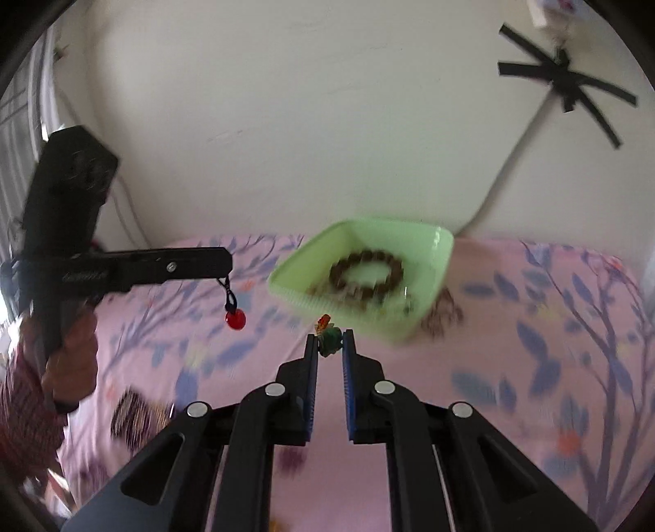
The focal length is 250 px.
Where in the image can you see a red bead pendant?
(236, 320)

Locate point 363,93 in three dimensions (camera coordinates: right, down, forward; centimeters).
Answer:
(4.2, -22.5, 24.2)

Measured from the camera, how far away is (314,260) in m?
0.32

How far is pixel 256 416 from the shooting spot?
0.07m

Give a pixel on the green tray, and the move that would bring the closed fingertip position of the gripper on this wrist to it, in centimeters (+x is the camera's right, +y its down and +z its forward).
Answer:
(425, 246), offset (12.0, -7.8, 16.9)

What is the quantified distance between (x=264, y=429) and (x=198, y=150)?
0.50 m

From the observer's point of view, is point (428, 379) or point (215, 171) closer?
point (428, 379)

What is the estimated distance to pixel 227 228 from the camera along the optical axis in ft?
1.69

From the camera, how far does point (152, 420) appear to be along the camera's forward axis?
0.20 m

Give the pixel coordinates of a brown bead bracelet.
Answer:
[369,273]

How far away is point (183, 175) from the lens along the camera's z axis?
45.2 centimetres

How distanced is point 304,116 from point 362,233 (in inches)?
7.34

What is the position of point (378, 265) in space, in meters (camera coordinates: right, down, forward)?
(0.064, -0.018, 0.326)

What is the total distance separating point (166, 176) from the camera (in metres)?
0.47

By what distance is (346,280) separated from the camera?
307 millimetres

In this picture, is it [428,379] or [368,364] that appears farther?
[428,379]

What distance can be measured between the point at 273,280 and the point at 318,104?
0.23m

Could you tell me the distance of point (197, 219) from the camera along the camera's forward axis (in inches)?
20.95

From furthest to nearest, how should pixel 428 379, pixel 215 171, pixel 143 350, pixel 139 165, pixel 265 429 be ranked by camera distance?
pixel 139 165 → pixel 215 171 → pixel 143 350 → pixel 428 379 → pixel 265 429

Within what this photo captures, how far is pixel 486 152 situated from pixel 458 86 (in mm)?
86
